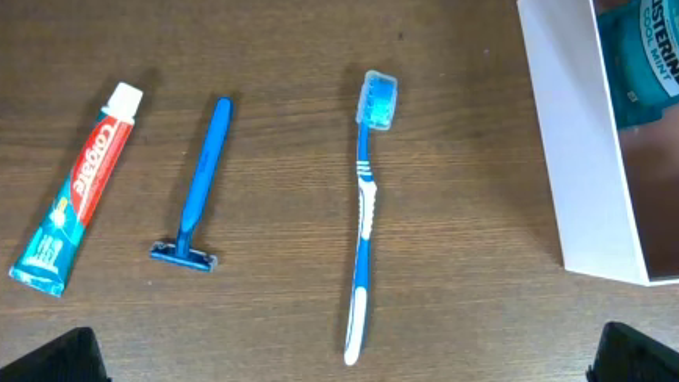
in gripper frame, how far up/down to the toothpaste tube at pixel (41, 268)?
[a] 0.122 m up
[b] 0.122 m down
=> b
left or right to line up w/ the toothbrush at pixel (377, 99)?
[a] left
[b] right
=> b
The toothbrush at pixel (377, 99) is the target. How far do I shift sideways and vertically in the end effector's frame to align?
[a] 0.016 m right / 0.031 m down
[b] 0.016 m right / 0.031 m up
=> a
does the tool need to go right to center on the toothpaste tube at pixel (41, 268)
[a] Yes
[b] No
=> b
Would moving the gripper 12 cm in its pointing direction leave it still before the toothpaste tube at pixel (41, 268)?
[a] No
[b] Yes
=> b
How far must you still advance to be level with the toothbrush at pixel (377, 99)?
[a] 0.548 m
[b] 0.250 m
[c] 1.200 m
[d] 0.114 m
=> b
